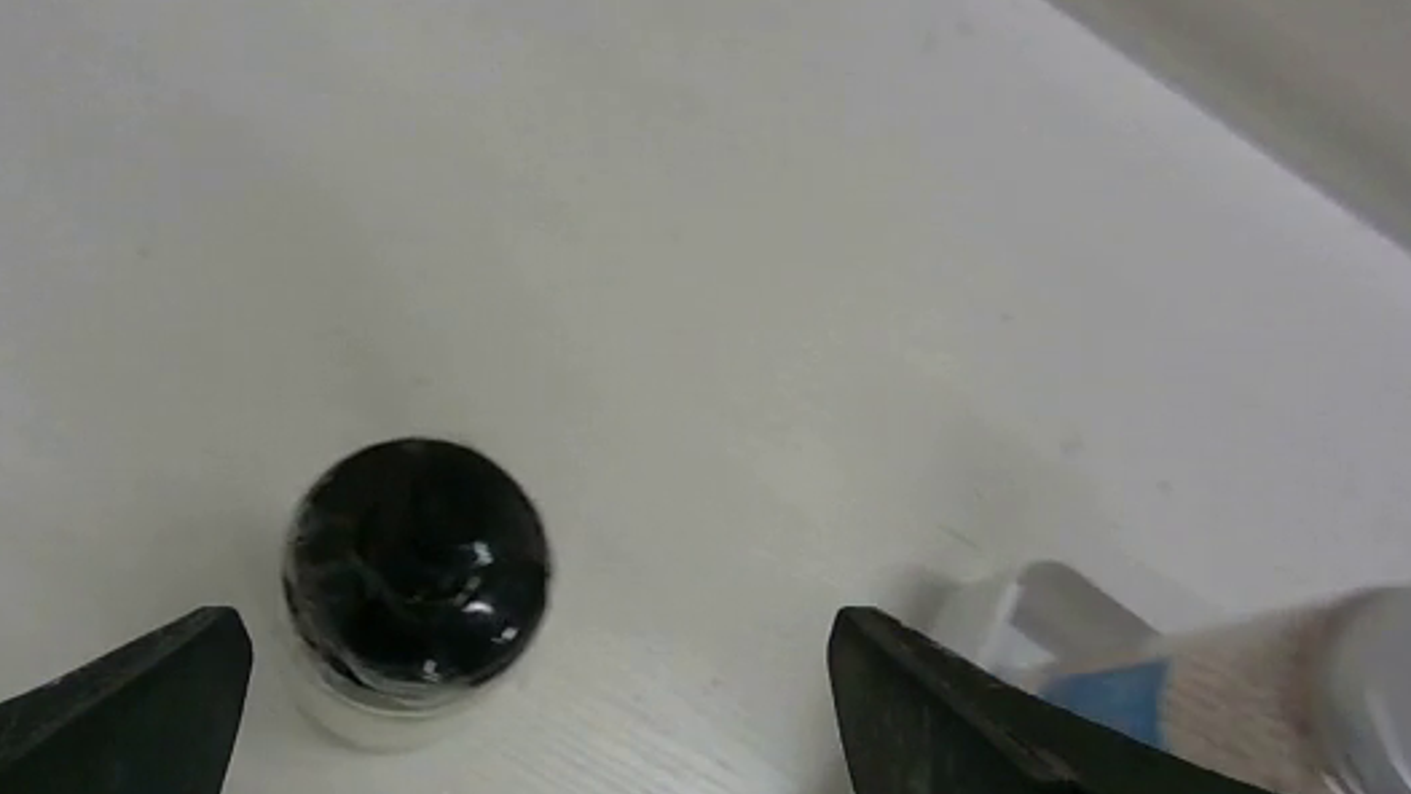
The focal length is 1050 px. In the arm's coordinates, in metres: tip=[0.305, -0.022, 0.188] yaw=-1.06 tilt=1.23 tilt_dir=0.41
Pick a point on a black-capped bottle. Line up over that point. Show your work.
Black-capped bottle: pixel (417, 580)
Spot straight below the gripper: (443, 716)
Error right in the image ≈ -0.009 m
Error up in the image ≈ 0.022 m
Image right, in the arm's axes = (cos(yaw), sin(yaw)) = (cos(-1.06), sin(-1.06)) = (0.489, -0.872)
Image up, in the arm's axes = (-sin(yaw), cos(yaw)) = (0.872, 0.489)
Move = error right × image right + error up × image up = -0.009 × (0.489, -0.872) + 0.022 × (0.872, 0.489) = (0.015, 0.019) m
Goal = tip + move = (0.305, -0.022) + (0.015, 0.019) = (0.320, -0.003) m
Distance to move = √(0.015² + 0.019²) = 0.024 m
Already lined up (within 0.02 m)? 0.024 ≥ 0.02, so no
